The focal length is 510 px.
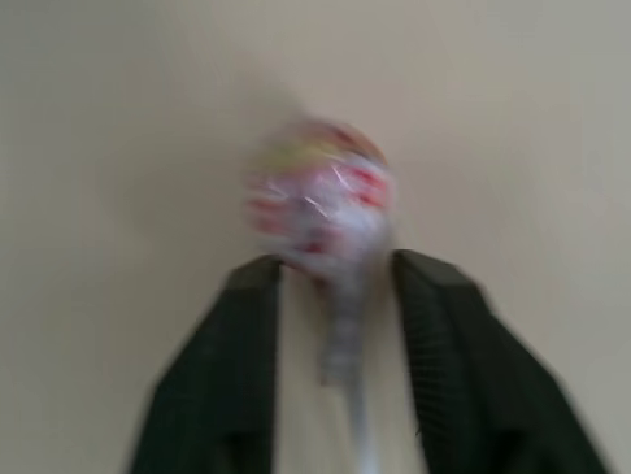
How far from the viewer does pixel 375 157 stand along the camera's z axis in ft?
0.308

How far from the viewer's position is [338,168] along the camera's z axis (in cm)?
8.7

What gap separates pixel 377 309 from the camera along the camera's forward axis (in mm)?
97

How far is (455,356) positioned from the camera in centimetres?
6.8

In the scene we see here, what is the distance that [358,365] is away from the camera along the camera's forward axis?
0.320 ft

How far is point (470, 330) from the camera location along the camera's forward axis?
0.070 metres

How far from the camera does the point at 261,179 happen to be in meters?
0.090

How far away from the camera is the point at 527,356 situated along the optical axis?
0.220 ft

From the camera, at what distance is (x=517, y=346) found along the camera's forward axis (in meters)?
0.068
